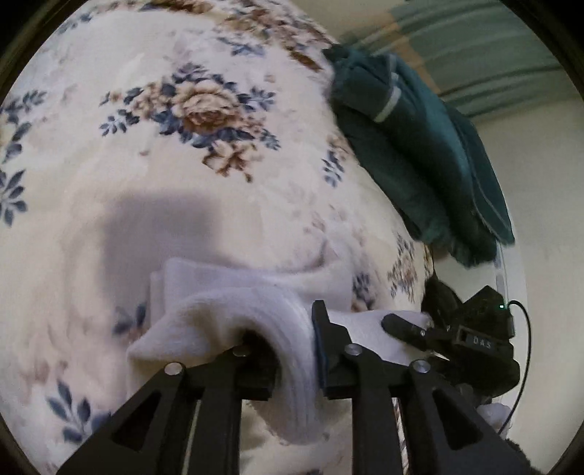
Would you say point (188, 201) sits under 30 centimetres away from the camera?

Yes

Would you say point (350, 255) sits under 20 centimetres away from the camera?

No

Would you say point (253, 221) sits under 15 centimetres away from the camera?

No

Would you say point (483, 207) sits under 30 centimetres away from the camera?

No

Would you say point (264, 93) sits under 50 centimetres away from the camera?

Yes

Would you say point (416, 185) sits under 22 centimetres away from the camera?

No

